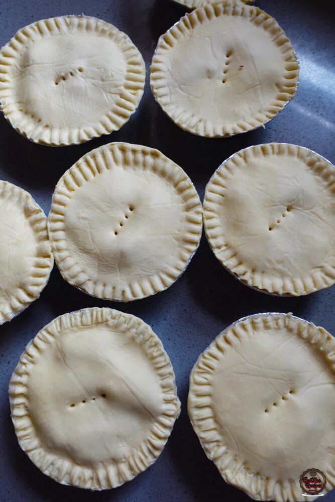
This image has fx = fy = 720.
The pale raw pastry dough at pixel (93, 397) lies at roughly 49.1 cm from the camera.
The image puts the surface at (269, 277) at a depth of 50.6 cm.
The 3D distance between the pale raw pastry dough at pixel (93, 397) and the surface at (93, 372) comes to 1.7 cm.
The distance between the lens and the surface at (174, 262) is 50.8 cm.
